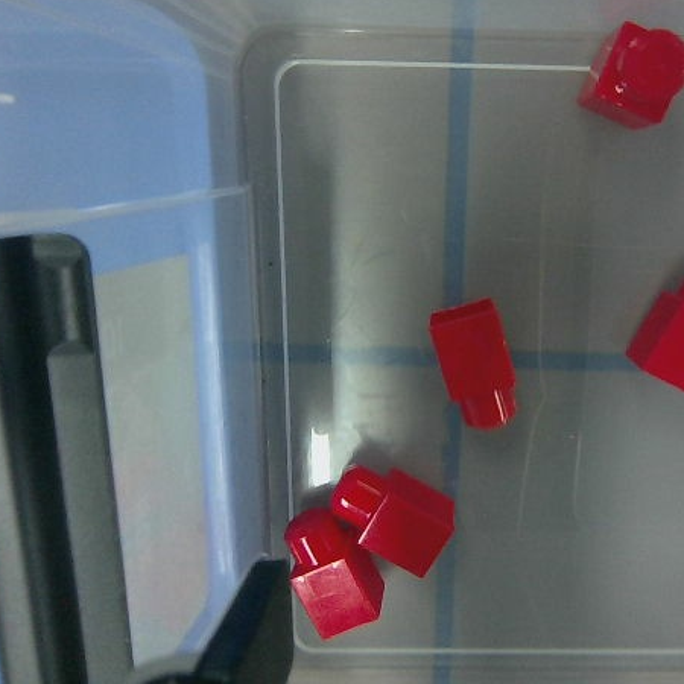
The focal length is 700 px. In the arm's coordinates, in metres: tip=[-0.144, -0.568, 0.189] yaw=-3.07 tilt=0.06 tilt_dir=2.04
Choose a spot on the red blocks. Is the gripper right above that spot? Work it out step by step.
Red blocks: at (473, 356)
Spot straight below the gripper: (468, 392)
Error right in the picture ≈ 0.002 m
Error up in the picture ≈ 0.016 m
Picture right, in the arm's axes = (cos(yaw), sin(yaw)) = (cos(-3.07), sin(-3.07)) = (-0.997, -0.072)
Picture up, in the arm's axes = (-sin(yaw), cos(yaw)) = (0.072, -0.997)
Move = error right * picture right + error up * picture up = 0.002 * (-0.997, -0.072) + 0.016 * (0.072, -0.997) = (-0.001, -0.016) m
New position = tip + move = (-0.144, -0.568) + (-0.001, -0.016) = (-0.145, -0.584) m
Distance to move = sqrt((-0.001)^2 + (-0.016)^2) = 0.016 m
Lined up (within 0.02 m)? 0.016 < 0.02, so yes
